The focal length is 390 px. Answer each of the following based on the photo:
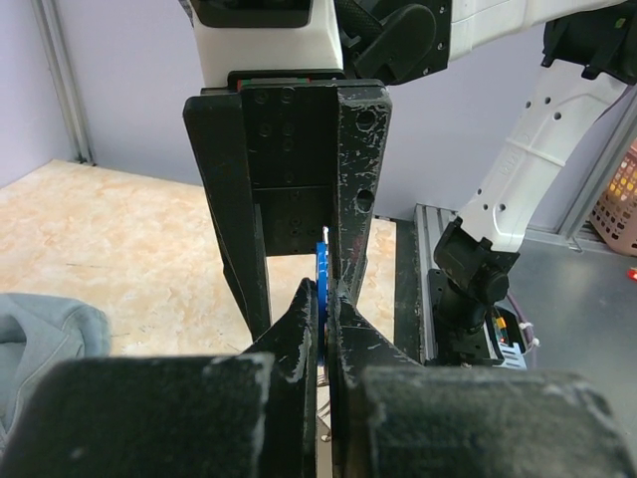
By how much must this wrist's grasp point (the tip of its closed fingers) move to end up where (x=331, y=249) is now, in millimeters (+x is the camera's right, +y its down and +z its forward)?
(3, -15, 21)

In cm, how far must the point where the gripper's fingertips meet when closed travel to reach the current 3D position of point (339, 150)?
5.4

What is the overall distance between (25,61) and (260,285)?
79.5 centimetres

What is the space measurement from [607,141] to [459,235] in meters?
0.42

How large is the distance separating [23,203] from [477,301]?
734 millimetres

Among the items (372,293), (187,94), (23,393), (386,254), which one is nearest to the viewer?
(23,393)

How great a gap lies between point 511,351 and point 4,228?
0.76 meters

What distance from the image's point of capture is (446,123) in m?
0.70

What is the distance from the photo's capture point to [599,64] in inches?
13.07

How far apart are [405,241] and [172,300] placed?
0.41 meters

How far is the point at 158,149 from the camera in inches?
32.32

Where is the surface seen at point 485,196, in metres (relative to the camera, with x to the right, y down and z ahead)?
(0.179, -0.048, 0.429)

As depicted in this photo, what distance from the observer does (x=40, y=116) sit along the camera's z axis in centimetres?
73.5

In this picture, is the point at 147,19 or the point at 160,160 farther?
the point at 160,160

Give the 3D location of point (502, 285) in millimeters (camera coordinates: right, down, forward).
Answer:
(206, 53, 448)

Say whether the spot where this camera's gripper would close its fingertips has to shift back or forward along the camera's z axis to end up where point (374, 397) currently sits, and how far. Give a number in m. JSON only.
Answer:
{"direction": "back", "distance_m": 0.116}

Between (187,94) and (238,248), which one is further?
(187,94)

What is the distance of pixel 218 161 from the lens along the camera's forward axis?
0.487ft

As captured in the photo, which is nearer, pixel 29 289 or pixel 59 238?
pixel 29 289

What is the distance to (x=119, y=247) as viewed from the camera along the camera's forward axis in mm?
591

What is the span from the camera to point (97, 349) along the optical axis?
0.42 meters

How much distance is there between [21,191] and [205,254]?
37.7 centimetres

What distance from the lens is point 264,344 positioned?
8.8cm

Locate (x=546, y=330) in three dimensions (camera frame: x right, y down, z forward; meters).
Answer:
(0.318, 0.129, 0.548)

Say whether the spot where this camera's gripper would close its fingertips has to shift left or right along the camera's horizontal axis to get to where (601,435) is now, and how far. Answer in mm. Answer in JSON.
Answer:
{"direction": "right", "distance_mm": 21}

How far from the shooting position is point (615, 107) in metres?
0.63

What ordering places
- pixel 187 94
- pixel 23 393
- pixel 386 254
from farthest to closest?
pixel 187 94
pixel 386 254
pixel 23 393
